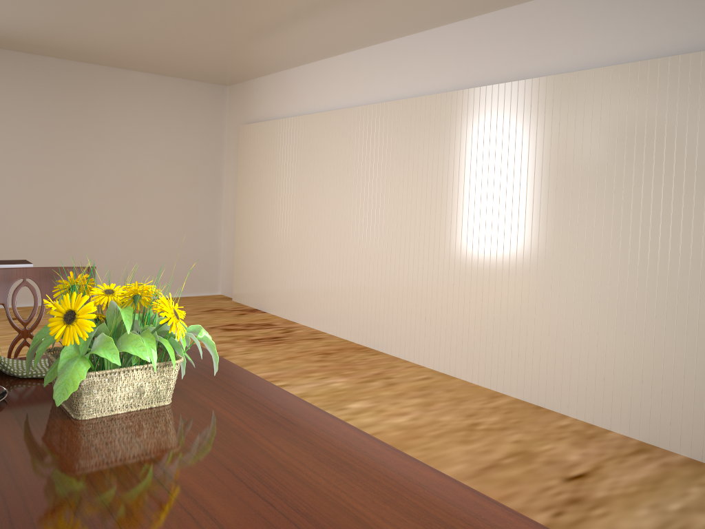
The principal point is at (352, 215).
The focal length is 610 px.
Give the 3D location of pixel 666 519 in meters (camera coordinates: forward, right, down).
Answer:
(2.32, 1.20, 1.16)

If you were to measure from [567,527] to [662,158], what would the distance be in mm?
1820

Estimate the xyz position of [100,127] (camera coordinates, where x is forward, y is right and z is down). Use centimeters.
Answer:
(631, -261, -91)

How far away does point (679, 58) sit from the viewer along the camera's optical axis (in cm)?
300

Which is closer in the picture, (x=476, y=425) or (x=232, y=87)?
(x=476, y=425)

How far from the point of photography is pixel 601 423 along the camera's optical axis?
3281mm

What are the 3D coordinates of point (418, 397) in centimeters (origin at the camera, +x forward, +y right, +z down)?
(365, 40, 109)

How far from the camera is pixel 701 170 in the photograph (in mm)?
2905

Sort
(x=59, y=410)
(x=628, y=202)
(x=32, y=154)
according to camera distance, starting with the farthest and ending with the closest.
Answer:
1. (x=32, y=154)
2. (x=628, y=202)
3. (x=59, y=410)

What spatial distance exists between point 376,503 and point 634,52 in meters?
3.13

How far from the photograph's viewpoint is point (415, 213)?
14.7ft

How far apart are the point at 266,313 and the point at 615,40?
13.5ft

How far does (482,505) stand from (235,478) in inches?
13.2

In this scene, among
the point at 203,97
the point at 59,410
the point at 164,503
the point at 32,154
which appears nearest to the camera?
the point at 164,503

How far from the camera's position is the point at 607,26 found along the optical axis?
338cm

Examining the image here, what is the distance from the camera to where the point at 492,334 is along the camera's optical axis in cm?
388

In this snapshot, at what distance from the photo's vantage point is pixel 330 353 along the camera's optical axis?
4.61m

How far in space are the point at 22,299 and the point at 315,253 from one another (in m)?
2.96

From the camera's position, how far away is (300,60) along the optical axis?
5.66 metres

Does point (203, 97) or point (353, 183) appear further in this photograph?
point (203, 97)

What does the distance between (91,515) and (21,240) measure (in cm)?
594

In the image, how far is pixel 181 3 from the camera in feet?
13.5

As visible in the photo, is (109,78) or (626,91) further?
(109,78)
